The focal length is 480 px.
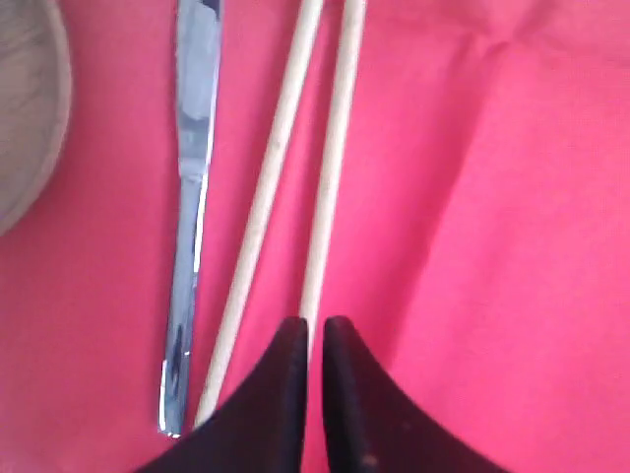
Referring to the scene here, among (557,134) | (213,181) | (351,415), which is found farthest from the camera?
(213,181)

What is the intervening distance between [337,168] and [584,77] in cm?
8.5

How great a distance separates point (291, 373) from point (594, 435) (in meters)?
0.142

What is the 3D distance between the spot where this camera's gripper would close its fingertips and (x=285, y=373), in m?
0.033

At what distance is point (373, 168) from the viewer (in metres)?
0.173

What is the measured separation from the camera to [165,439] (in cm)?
20.3

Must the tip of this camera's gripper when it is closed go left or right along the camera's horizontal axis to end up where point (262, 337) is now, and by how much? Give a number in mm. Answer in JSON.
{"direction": "left", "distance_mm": 21}

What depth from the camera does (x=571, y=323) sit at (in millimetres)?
170

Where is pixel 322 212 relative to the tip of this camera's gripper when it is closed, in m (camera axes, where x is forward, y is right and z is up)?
(0.056, 0.002, 0.035)

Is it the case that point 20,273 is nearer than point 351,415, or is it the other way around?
point 351,415

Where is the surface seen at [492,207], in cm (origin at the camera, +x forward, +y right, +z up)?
(16.8, 6.2, 0.3)

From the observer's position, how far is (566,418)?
175 mm

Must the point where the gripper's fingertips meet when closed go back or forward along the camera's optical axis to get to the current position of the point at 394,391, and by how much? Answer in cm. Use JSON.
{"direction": "back", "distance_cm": 3.7}

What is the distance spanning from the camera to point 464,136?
6.56 inches

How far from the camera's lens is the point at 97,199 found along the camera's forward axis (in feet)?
0.624

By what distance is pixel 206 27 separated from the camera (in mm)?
173

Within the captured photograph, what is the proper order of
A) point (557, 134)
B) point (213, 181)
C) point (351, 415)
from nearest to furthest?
point (351, 415) < point (557, 134) < point (213, 181)

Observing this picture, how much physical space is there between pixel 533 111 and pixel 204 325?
0.143 metres

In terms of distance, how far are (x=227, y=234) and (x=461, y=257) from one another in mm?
87

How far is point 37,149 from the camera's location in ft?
0.592

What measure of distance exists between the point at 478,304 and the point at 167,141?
12.9 cm

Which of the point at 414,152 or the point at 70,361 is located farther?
the point at 70,361

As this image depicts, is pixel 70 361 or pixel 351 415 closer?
pixel 351 415

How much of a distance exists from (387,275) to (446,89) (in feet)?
0.224

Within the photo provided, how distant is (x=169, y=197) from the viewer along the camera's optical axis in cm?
18.7

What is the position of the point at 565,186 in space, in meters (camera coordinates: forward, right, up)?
(0.164, 0.085, 0.010)

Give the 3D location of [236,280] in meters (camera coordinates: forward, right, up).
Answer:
(0.185, -0.029, -0.024)
